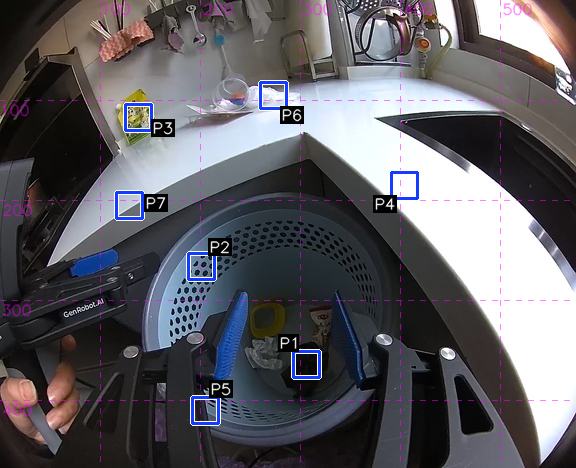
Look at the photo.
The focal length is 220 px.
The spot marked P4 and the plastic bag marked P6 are 12.4 in apart.
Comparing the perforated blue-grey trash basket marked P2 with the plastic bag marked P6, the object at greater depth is the plastic bag.
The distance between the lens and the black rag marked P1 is 13.5 in.
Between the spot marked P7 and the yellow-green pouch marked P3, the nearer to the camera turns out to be the spot marked P7.
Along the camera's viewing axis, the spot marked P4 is 5.5 in out.
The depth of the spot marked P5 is 1.9 in.
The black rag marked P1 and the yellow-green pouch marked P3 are 33.8 in apart.
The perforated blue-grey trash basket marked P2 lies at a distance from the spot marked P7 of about 5.2 in.
